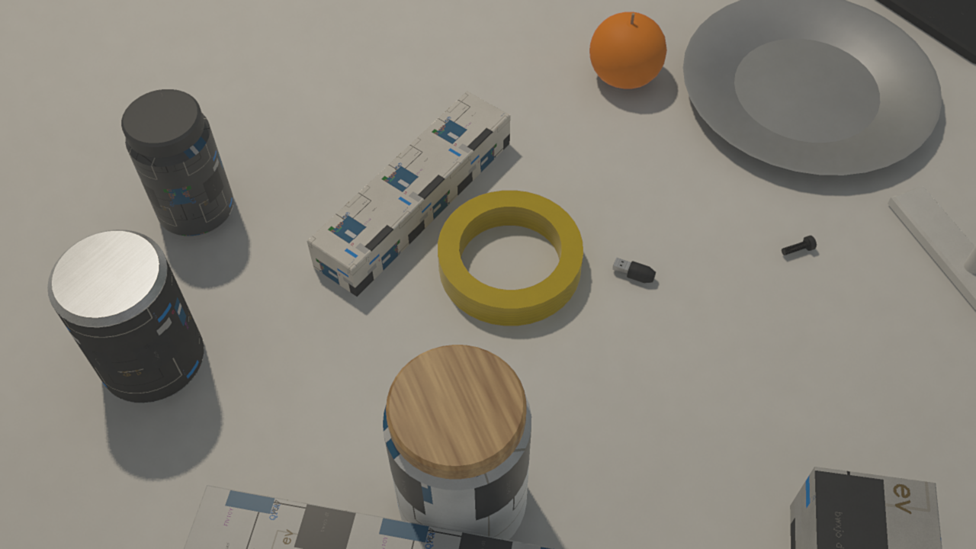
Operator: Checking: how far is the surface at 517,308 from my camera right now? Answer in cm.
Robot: 73.4
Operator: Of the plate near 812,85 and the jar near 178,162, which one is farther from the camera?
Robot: plate
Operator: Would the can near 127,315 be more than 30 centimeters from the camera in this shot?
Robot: Yes.
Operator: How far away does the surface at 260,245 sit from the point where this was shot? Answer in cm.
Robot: 79.6
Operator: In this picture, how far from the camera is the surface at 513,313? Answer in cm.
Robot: 74.0
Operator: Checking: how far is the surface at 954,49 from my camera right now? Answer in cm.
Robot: 90.8
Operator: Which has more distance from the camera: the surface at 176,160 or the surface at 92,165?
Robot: surface at 92,165
